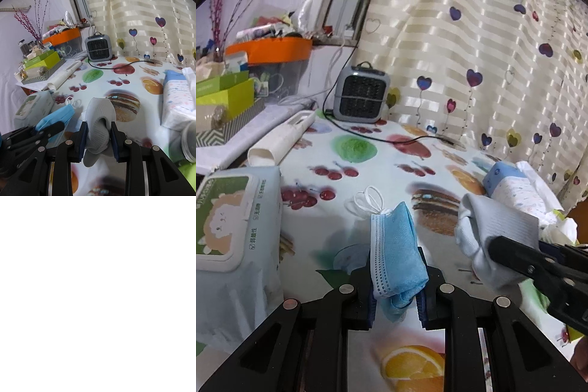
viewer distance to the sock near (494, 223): 125 millimetres
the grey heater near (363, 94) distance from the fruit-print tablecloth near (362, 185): 247 millimetres
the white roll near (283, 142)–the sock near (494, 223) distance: 276 millimetres
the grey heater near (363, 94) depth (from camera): 368 millimetres
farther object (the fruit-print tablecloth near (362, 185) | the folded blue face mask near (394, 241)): the fruit-print tablecloth
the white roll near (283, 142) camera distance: 229 millimetres
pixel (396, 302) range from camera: 80 millimetres
